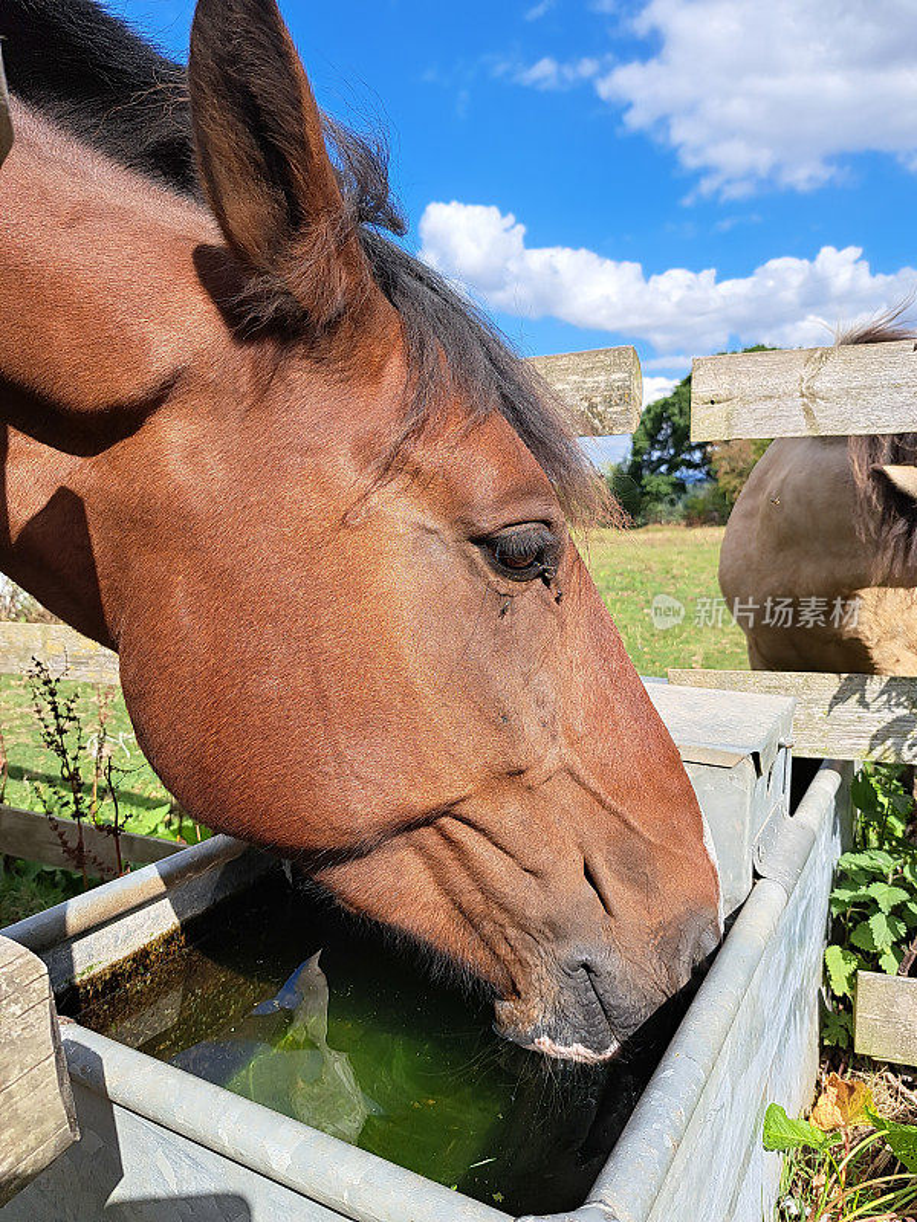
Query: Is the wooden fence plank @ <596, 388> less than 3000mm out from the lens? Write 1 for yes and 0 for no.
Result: 1
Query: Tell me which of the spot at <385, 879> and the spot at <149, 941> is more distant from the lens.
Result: spot at <149, 941>
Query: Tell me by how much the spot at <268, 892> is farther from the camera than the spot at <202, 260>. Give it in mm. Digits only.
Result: 399
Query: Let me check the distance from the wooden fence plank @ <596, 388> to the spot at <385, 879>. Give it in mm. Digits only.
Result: 870
